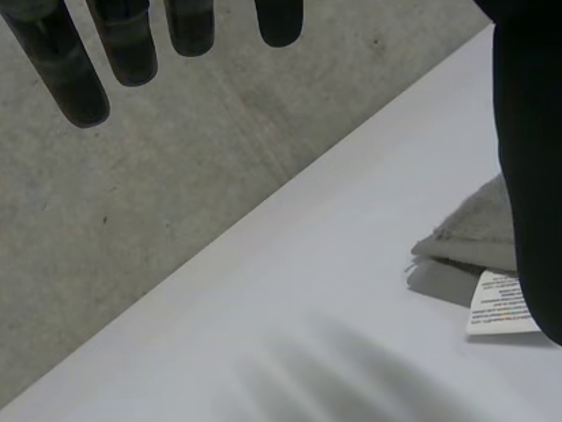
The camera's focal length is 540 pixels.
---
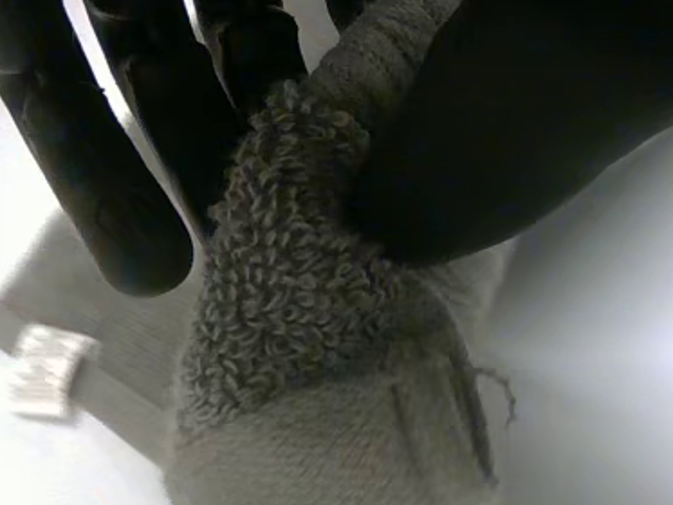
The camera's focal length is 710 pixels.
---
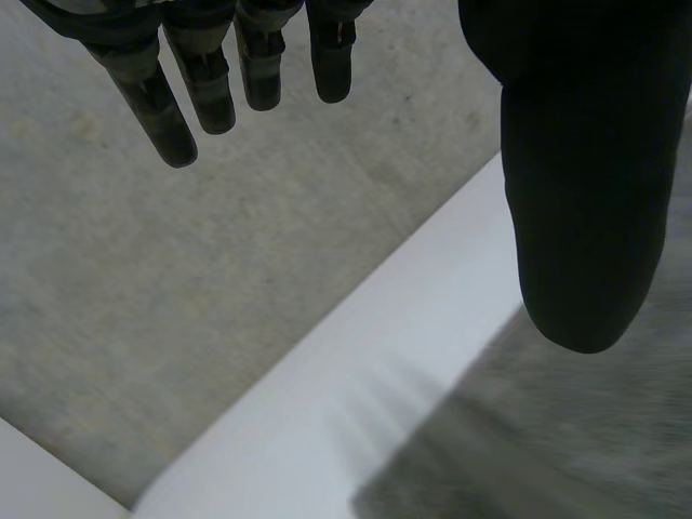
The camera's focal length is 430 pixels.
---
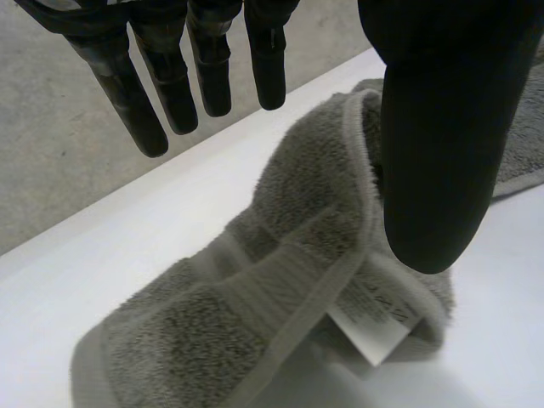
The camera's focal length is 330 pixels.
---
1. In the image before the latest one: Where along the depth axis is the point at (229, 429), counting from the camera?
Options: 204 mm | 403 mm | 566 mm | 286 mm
566 mm
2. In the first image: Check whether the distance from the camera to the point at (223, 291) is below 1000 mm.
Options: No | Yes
Yes
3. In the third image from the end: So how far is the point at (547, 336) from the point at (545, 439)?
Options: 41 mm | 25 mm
41 mm
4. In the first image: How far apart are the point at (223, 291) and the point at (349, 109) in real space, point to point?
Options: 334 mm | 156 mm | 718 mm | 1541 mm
334 mm
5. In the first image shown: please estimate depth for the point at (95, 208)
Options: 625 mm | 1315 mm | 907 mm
625 mm
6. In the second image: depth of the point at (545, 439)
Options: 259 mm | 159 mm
259 mm
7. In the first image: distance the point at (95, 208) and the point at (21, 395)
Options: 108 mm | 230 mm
230 mm
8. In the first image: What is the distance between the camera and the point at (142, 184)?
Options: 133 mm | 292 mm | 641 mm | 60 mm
641 mm
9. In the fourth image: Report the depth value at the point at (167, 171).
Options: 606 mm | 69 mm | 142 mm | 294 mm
606 mm
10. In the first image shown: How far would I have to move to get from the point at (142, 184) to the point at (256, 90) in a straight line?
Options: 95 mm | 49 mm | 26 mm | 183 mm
183 mm
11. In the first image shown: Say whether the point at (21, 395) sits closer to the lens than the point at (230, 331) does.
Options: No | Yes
No
